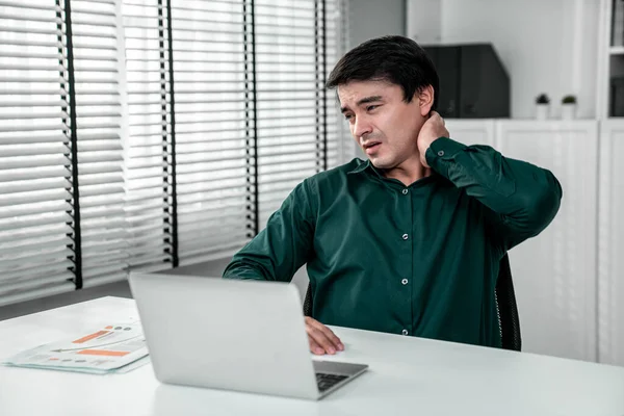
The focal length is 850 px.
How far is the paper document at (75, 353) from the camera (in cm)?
184.9
